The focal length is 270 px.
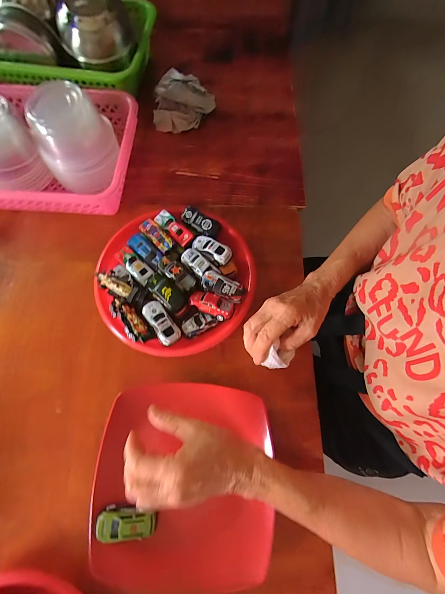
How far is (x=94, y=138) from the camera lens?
410 mm

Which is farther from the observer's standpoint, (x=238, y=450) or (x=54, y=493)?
(x=54, y=493)

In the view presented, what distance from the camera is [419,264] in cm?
24.8

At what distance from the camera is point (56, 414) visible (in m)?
0.354

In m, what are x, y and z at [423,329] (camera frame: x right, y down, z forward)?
(0.179, 0.029, 0.239)

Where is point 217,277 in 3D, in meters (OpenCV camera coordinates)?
(-0.007, -0.027, 0.367)

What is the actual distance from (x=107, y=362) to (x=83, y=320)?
0.075m

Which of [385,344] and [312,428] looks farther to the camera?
[312,428]

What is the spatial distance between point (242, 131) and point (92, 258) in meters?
0.366

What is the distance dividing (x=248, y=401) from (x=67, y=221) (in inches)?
15.55

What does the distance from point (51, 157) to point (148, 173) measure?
0.480 feet

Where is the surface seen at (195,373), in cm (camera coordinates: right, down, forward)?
(-3.7, 10.7, 37.5)

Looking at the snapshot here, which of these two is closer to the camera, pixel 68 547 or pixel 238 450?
pixel 238 450

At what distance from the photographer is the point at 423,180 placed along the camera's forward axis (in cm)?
29.5

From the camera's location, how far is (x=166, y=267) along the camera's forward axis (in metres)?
0.378

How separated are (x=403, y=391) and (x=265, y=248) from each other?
0.872 ft

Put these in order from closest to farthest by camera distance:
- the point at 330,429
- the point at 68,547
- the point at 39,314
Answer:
the point at 68,547
the point at 39,314
the point at 330,429

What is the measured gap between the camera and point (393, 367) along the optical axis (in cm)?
29.0

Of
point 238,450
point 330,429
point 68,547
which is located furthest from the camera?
point 330,429

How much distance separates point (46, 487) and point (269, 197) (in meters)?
0.524

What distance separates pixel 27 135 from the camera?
42.7cm

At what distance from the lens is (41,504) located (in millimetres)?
322

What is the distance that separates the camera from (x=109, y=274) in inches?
15.09
